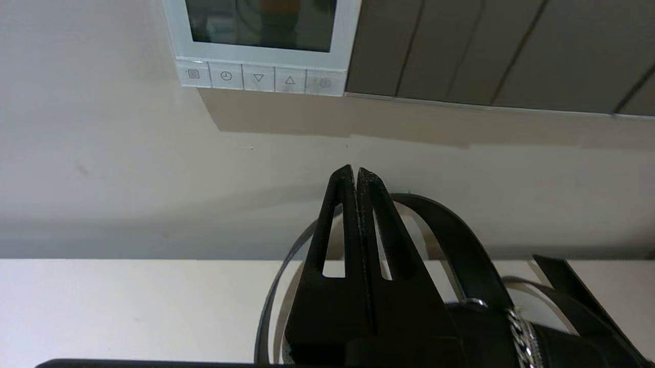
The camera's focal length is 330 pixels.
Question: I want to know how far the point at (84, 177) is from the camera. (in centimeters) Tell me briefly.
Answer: Somewhere near 24 centimetres.

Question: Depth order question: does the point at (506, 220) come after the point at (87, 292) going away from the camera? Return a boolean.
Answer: True

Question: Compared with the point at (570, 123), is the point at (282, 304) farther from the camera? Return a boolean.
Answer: True

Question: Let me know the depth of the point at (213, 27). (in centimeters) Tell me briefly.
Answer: Somewhere near 15 centimetres.

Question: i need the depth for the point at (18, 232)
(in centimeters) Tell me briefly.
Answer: About 29 centimetres.

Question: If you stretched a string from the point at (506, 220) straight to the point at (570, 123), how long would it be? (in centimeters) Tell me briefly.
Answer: About 12 centimetres apart.

